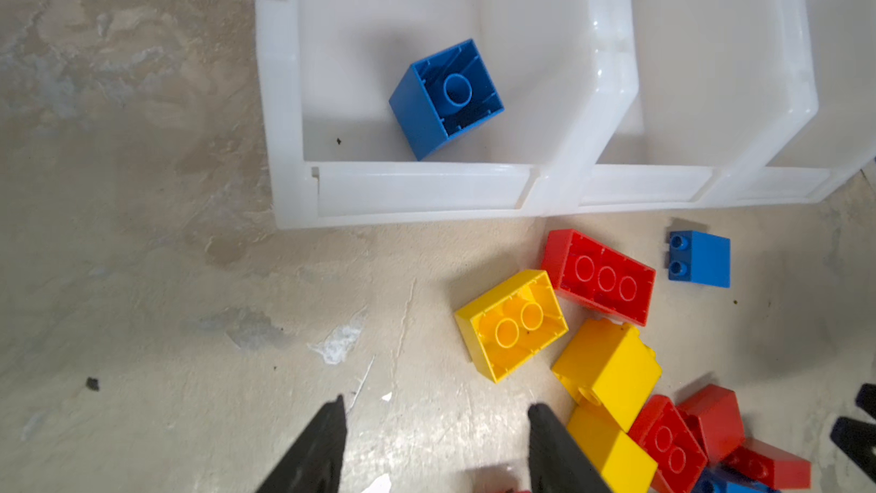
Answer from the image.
1. what's the side-to-side gap from the fingers to the long red lego at (594, 275)
Give it in mm.
87 millimetres to the right.
2. what's the side-to-side gap from the fingers to the small blue plastic brick at (443, 99)
Give it in mm.
4 millimetres to the right.
3. what's the side-to-side gap from the fingers to the yellow brick at (511, 322)
Give it in mm.
37 millimetres to the right.
